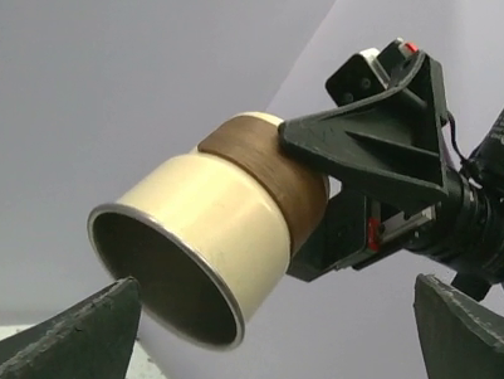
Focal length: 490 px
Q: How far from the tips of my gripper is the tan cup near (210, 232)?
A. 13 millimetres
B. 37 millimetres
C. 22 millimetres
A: B
